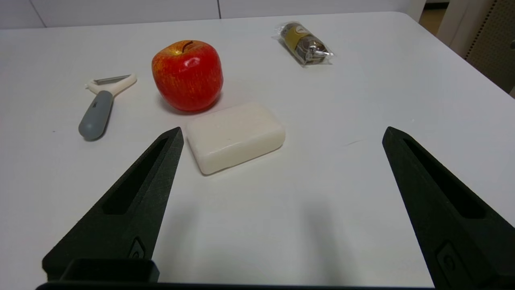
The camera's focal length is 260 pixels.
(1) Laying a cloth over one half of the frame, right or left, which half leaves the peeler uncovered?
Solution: Right
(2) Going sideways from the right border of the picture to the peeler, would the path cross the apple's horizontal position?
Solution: Yes
